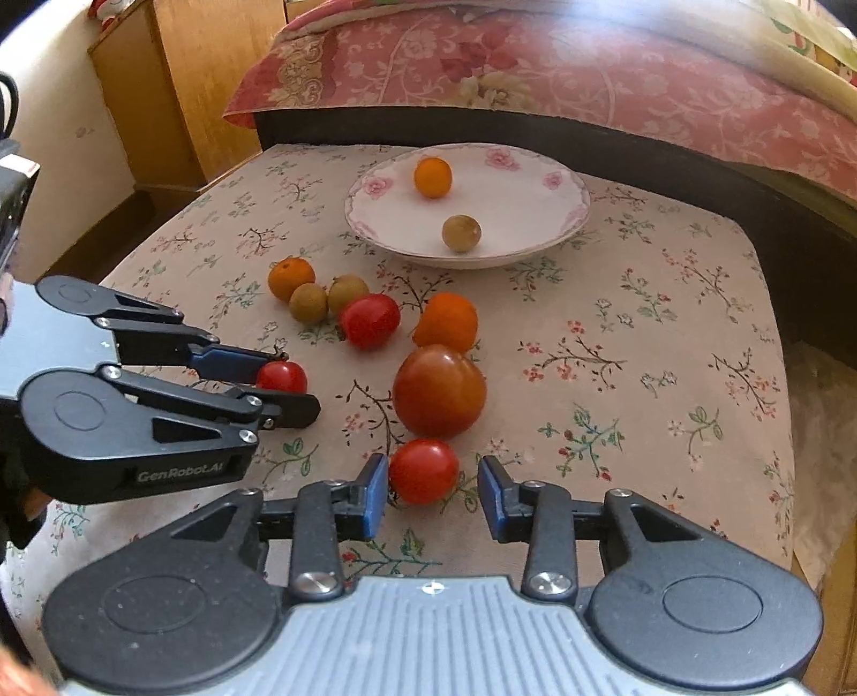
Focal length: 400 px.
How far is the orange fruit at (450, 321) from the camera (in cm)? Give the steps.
True size ≈ 3.0 cm
Endpoints: (420, 317), (477, 326)
Apparent size = √((477 - 420)² + (326 - 317)²) = 58 px
Depth = focal length × true size / apparent size = 400 × 3.0 / 58 = 20.7 cm
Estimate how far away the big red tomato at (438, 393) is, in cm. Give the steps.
True size ≈ 4.0 cm
Endpoints: (397, 373), (479, 414)
Apparent size = √((479 - 397)² + (414 - 373)²) = 92 px
Depth = focal length × true size / apparent size = 400 × 4.0 / 92 = 17.4 cm
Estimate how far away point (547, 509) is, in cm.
8.4
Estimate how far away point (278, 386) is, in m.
0.188
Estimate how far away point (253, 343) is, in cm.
24.1
